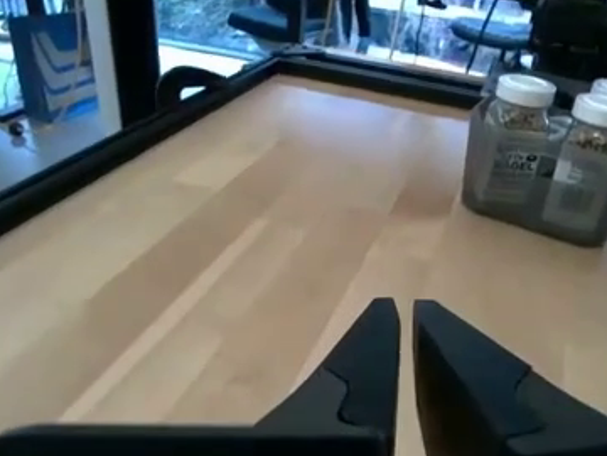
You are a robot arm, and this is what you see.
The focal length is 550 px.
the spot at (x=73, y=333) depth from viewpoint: 31.8 centimeters
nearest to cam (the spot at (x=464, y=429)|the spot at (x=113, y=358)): The spot at (x=464, y=429)
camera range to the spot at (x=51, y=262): 37.4 centimeters
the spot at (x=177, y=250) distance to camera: 39.2 centimeters
